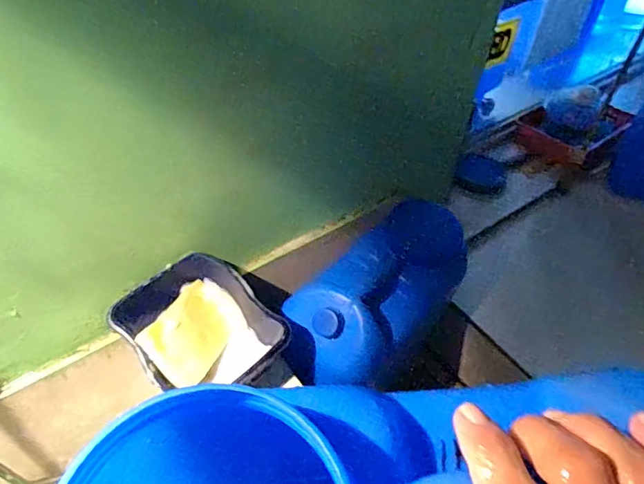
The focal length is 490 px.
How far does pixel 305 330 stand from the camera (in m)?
0.666

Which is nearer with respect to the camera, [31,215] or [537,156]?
[31,215]

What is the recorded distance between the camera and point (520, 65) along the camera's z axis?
3.952ft

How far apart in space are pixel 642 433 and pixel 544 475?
0.045m

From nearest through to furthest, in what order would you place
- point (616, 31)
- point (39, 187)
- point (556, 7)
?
point (39, 187) < point (556, 7) < point (616, 31)

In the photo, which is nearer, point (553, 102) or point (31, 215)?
point (31, 215)

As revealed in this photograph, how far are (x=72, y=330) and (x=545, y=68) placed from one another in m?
1.253

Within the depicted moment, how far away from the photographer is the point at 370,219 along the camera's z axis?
0.901 meters

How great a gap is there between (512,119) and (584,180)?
0.812 feet

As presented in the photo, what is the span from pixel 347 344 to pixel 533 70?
96.9cm

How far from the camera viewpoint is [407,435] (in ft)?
0.800

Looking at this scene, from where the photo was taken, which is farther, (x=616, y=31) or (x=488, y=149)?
(x=616, y=31)

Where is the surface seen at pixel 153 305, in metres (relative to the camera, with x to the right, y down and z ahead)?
(-0.234, 0.088, 0.685)

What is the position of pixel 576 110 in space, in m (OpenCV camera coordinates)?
(0.645, -0.334, 1.248)

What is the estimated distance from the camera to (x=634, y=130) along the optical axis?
44.80 inches

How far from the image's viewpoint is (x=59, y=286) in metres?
0.630

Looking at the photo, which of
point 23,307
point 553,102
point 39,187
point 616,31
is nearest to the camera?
point 39,187

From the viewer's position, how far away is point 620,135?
1174mm

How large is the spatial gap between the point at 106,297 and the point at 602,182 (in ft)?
3.744

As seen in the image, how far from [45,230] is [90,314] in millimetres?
149

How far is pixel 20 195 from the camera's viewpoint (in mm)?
539

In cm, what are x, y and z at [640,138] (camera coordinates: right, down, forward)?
(72.9, -23.6, 112.5)

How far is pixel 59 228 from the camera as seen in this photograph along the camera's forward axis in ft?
1.948
